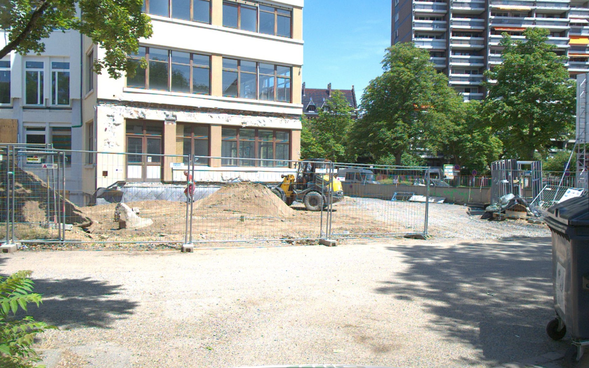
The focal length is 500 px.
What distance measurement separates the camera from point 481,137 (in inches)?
2213

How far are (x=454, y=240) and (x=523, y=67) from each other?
23.3 meters

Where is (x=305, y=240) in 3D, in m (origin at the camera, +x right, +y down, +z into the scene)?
(0.17, 1.48, 12.94)

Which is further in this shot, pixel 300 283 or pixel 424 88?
pixel 424 88

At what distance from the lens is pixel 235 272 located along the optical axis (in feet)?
28.5

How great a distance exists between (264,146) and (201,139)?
14.9 feet

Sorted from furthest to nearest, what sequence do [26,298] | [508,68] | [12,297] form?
[508,68] → [12,297] → [26,298]

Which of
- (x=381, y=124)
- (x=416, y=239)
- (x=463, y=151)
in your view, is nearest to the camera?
(x=416, y=239)

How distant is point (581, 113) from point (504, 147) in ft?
139

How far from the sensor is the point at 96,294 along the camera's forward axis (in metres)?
6.67

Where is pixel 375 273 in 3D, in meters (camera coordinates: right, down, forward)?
(1.34, 1.55, 8.73)

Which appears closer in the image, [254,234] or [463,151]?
[254,234]

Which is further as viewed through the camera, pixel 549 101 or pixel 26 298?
pixel 549 101

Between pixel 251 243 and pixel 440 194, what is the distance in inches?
1001

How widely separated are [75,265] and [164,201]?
15.4 meters

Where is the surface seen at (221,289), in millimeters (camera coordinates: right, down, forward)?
(-1119, 1481, 7132)

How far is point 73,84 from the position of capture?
3265 centimetres

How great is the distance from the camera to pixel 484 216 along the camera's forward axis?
2149 cm

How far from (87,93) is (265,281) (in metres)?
28.1

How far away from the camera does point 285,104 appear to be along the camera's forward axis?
110 feet

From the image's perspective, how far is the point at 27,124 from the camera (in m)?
32.9

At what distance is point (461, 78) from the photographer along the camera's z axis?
255ft

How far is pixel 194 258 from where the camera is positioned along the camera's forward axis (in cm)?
990
